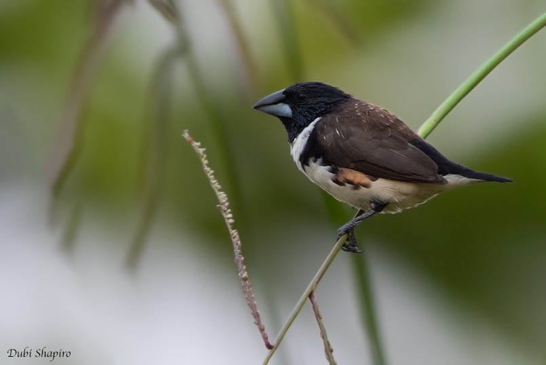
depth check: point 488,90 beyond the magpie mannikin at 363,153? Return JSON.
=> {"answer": true}
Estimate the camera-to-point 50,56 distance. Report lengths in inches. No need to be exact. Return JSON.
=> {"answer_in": 21}
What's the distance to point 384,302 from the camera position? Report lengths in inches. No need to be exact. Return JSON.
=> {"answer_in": 20}
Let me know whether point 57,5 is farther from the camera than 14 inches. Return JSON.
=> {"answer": true}
